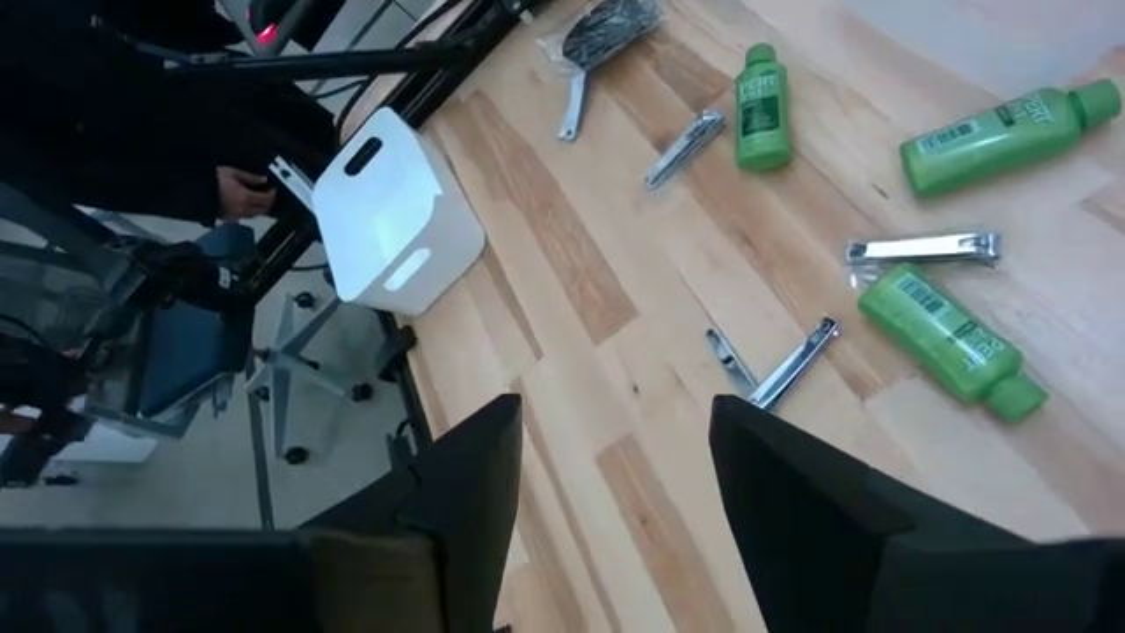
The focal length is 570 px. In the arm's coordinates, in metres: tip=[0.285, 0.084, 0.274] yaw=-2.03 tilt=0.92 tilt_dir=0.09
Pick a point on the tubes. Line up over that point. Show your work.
Tubes: pixel (950, 340)
Spot straight below the gripper: (862, 507)
Error right in the picture: about 0.061 m
Error up in the picture: about 0.082 m
Picture right, in the arm's axes = (cos(yaw), sin(yaw)) = (cos(-2.03), sin(-2.03)) = (-0.443, -0.896)
Picture up, in the arm's axes = (-sin(yaw), cos(yaw)) = (0.896, -0.443)
Move = error right * picture right + error up * picture up = 0.061 * (-0.443, -0.896) + 0.082 * (0.896, -0.443) = (0.046, -0.091) m
Goal = tip + move = (0.285, 0.084) + (0.046, -0.091) = (0.331, -0.007) m
Length of the move = sqrt(0.046^2 + (-0.091)^2) = 0.102 m
Lined up before moving (within 0.02 m)? 0.102 >= 0.02, so no
